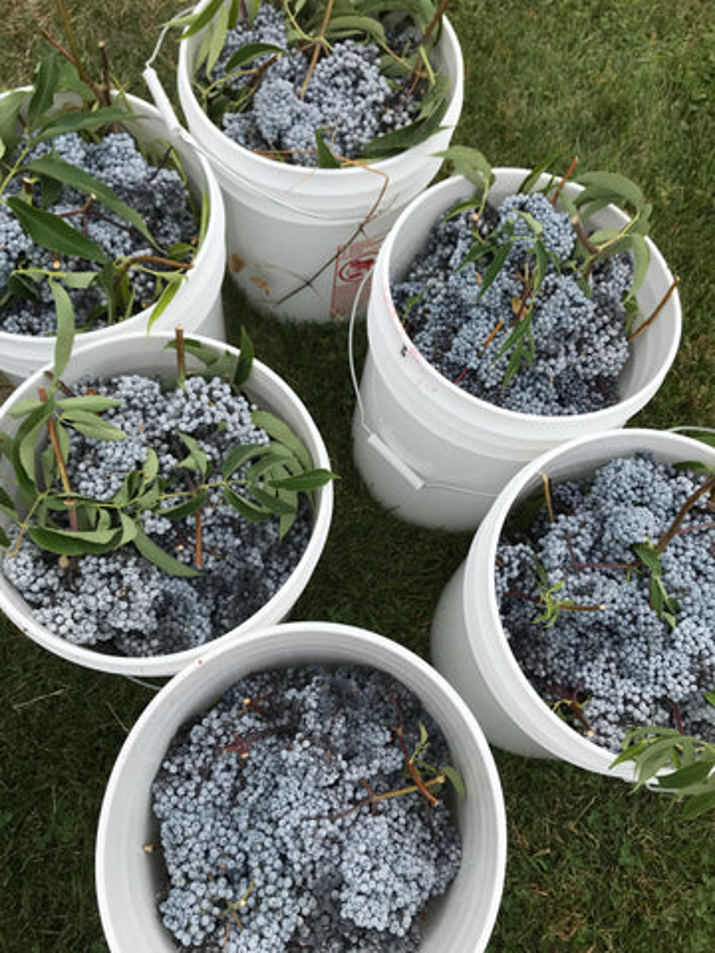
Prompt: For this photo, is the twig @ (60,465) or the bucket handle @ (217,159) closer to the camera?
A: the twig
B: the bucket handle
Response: A: the twig

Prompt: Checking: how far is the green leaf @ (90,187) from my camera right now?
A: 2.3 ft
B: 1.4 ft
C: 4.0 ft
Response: C: 4.0 ft

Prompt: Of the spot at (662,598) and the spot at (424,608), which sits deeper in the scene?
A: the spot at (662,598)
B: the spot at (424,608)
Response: B: the spot at (424,608)

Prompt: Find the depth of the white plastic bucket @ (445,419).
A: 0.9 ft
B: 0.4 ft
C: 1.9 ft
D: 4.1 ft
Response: D: 4.1 ft

